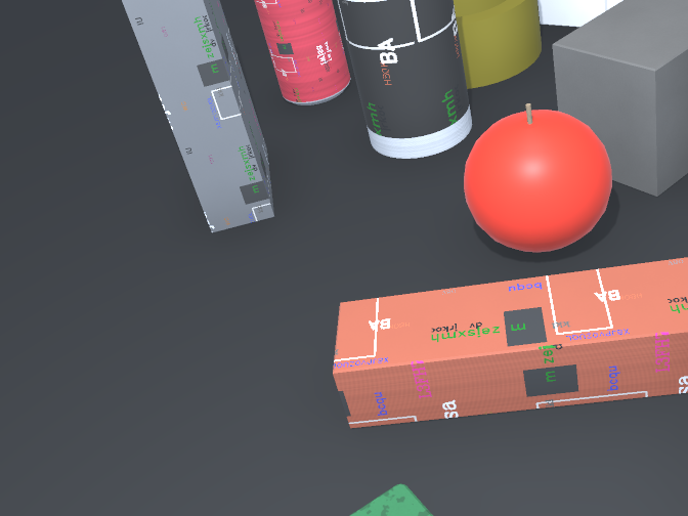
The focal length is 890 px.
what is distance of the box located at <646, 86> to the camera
About 17.5 inches.
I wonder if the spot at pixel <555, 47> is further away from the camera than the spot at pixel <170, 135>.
No.
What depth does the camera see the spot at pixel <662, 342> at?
About 13.9 inches.
